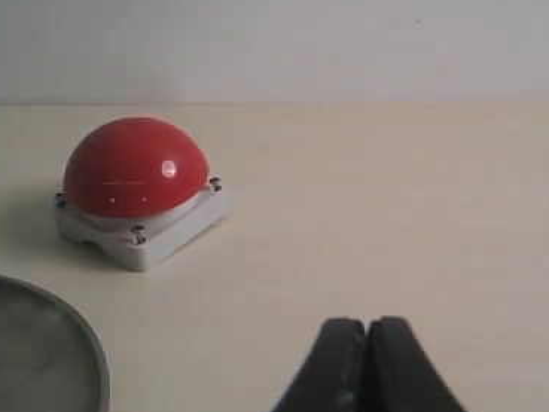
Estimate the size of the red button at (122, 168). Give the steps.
Actual size ≈ 8.4 cm
Edge pixels: (67, 168), (207, 168)
Apparent size = 207 - 67 = 140 px
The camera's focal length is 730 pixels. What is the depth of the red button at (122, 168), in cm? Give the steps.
Depth = focal length × actual size / apparent size = 730 × 8.4 / 140 = 43.8 cm
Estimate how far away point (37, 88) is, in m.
0.67
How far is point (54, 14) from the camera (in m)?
0.63
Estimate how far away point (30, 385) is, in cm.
35.8
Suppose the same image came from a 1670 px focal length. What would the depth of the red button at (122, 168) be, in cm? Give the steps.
Depth = focal length × actual size / apparent size = 1670 × 8.4 / 140 = 100.2 cm
